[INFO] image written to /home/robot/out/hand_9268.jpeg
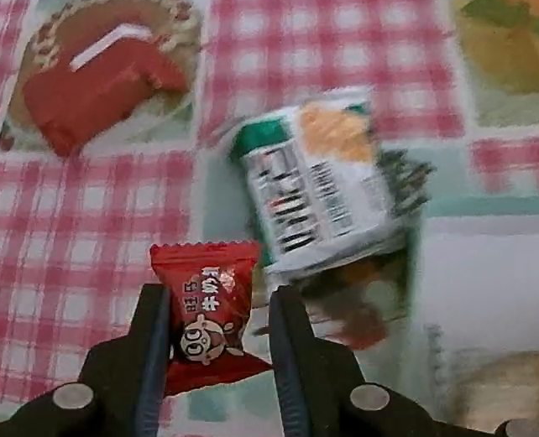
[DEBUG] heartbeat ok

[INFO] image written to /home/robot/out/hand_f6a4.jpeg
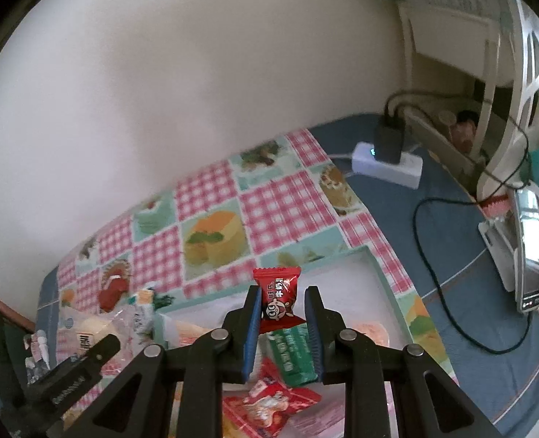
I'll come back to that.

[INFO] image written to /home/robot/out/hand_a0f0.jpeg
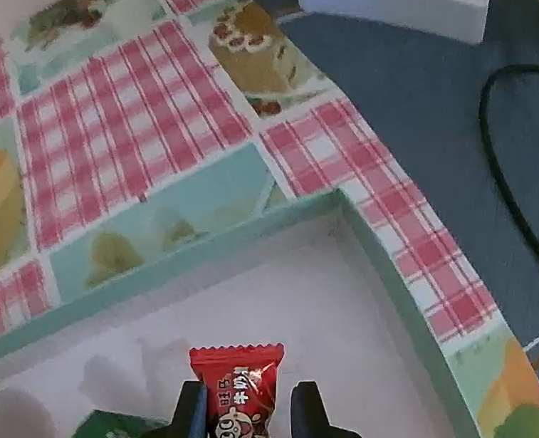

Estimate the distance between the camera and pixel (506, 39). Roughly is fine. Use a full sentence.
Pixel (506, 39) is at a depth of 221 mm.

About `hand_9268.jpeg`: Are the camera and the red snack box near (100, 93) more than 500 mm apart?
no

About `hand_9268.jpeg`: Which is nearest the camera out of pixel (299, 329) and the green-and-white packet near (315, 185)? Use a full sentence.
Of pixel (299, 329) and the green-and-white packet near (315, 185), the one in front from the camera's view is pixel (299, 329).

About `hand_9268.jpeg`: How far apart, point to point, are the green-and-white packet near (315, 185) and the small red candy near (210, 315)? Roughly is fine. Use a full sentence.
The estimated distance from the small red candy near (210, 315) to the green-and-white packet near (315, 185) is 83 mm.

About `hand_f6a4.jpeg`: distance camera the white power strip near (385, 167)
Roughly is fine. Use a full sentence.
The distance between the lens and the white power strip near (385, 167) is 302 mm.

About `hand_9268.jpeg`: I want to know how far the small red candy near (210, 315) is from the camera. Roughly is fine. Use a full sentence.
The camera depth at the small red candy near (210, 315) is 124 mm.

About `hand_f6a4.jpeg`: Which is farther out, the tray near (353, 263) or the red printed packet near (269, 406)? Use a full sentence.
Looking at the tray near (353, 263) and the red printed packet near (269, 406), the one further back is the tray.

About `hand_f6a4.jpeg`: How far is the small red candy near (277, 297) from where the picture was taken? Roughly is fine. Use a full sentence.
In camera coordinates, the small red candy near (277, 297) has a depth of 120 mm.

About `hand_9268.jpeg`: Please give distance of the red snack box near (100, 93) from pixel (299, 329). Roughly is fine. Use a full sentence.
The red snack box near (100, 93) and pixel (299, 329) sit about 170 mm from each other.

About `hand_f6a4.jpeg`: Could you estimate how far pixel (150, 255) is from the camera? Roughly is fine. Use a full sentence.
Pixel (150, 255) lies at roughly 371 mm from the camera.

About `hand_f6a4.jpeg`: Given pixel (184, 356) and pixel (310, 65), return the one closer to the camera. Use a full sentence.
Between pixel (310, 65) and pixel (184, 356), the nearer to the camera turns out to be pixel (184, 356).

